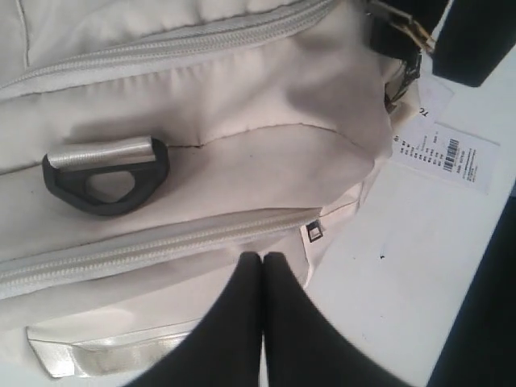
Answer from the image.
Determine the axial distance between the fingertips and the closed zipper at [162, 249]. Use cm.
5.1 cm or so.
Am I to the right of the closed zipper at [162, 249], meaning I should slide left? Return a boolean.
True
